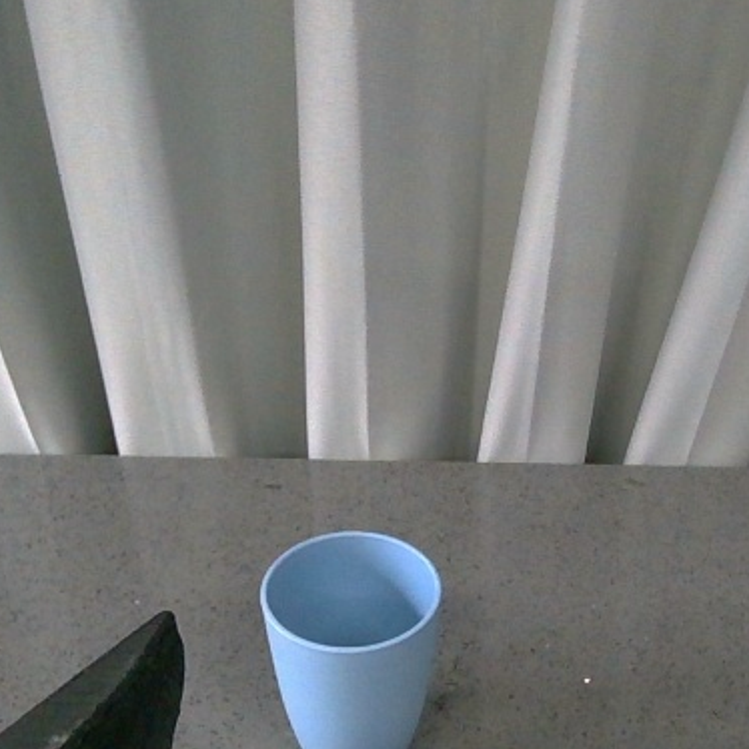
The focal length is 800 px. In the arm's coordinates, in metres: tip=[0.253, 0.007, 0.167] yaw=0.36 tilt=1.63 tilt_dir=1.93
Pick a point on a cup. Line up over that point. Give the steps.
Cup: pixel (353, 663)
Going straight down, the gripper lands: below the image
Gap right in the image ≈ -0.036 m
Gap up in the image ≈ 0.168 m
Image right, in the arm's axes = (cos(yaw), sin(yaw)) = (cos(0.36), sin(0.36)) = (0.936, 0.352)
Image up, in the arm's axes = (-sin(yaw), cos(yaw)) = (-0.352, 0.936)
Move = gap right · image right + gap up · image up = -0.036 · (0.936, 0.352) + 0.168 · (-0.352, 0.936) = (-0.093, 0.145) m
New position = tip + move = (0.253, 0.007) + (-0.093, 0.145) = (0.160, 0.152) m
Length of the move = √((-0.093)² + 0.145²) = 0.172 m
Already lined up (within 0.02 m)? 0.172 ≥ 0.02, so no
